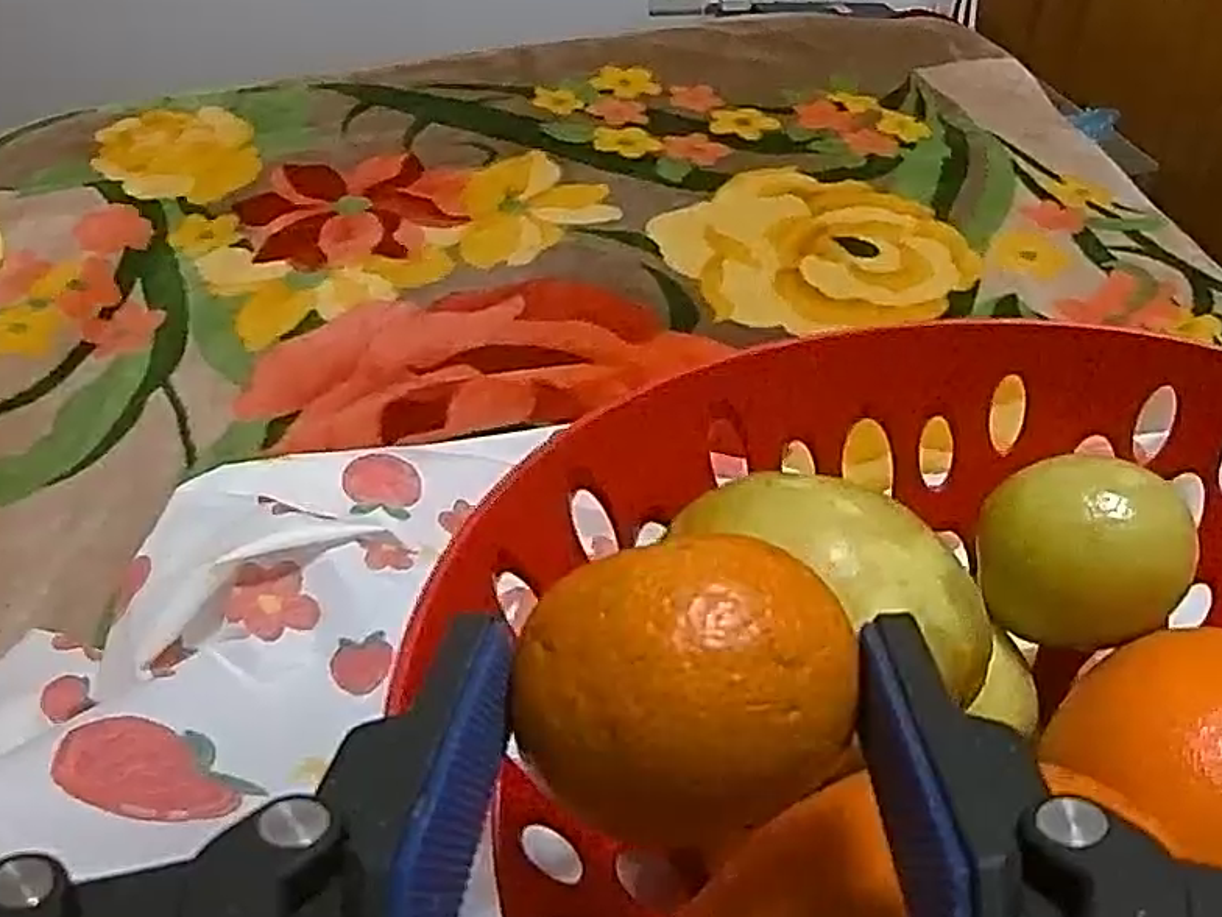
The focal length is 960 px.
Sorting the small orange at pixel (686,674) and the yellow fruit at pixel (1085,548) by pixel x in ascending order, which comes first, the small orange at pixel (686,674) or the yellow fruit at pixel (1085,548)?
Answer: the small orange
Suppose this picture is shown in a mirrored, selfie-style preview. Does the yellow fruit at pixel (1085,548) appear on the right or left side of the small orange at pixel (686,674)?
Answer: left
